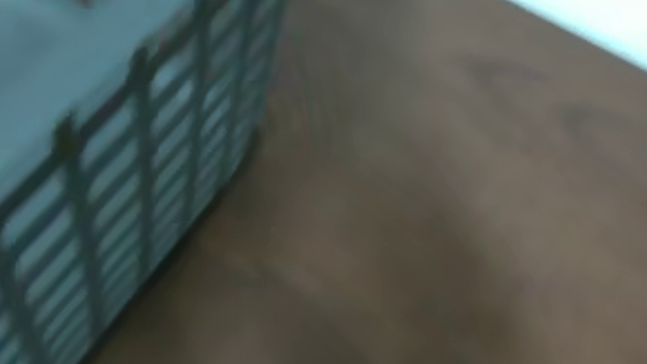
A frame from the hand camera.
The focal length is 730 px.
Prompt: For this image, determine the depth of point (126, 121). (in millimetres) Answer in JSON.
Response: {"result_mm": 264}

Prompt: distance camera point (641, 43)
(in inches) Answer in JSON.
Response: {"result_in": 24.4}

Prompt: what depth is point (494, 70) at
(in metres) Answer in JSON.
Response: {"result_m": 0.601}

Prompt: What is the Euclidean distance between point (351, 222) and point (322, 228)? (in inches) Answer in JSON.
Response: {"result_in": 0.8}

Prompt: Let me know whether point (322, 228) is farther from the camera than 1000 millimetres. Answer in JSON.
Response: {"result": false}

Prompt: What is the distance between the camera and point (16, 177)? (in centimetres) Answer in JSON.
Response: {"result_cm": 22.2}

